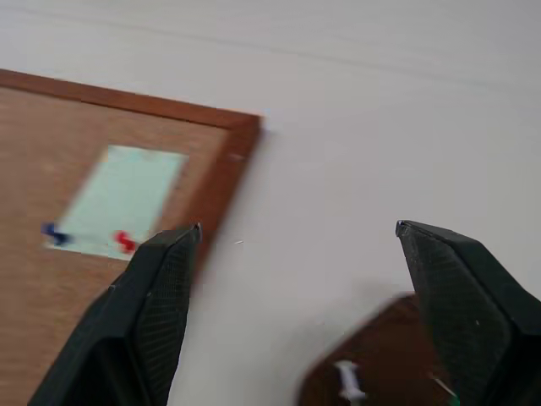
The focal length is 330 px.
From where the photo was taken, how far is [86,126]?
223 millimetres

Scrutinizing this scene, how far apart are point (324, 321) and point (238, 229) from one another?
0.224ft

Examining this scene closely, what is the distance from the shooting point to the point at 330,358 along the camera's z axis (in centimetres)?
13.4

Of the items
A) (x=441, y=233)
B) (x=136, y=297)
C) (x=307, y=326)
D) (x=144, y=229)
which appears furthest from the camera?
(x=144, y=229)

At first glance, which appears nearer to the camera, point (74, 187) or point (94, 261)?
point (94, 261)

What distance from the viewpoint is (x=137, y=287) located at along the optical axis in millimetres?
65

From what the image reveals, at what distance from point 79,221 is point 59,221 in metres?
0.011

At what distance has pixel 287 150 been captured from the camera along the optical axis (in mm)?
224

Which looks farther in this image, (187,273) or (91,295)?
(91,295)

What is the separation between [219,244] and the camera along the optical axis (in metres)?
0.182

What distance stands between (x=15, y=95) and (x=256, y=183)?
0.196 meters

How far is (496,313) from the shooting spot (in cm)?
6.1

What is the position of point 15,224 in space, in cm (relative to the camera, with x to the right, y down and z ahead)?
(-13.5, 1.1, 17.6)

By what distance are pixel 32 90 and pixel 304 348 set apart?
262 mm

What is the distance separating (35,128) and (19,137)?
0.012 m

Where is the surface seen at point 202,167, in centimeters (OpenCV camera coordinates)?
(-3.9, -2.2, 20.2)

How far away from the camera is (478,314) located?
0.066 m

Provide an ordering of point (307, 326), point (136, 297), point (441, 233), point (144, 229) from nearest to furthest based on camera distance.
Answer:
point (136, 297) → point (441, 233) → point (307, 326) → point (144, 229)

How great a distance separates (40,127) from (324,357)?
0.229 m

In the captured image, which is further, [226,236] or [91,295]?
[226,236]

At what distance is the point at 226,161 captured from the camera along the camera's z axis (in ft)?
0.664

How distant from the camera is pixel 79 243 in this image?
17.0cm

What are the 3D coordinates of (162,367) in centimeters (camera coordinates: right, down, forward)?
(-2.2, 3.4, 6.9)
